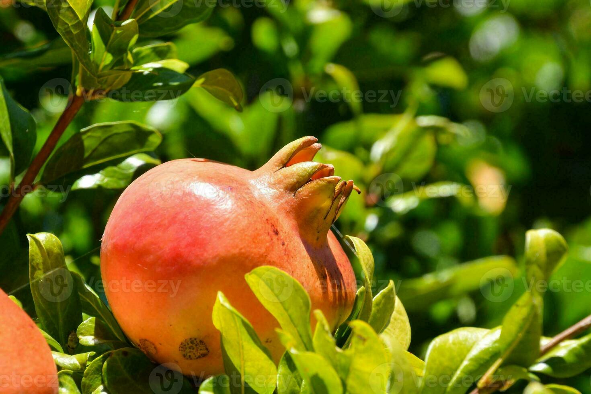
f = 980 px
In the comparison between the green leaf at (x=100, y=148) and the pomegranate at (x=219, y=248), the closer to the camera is the pomegranate.
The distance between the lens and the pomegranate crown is 34 cm.
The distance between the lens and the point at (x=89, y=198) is 45 cm.
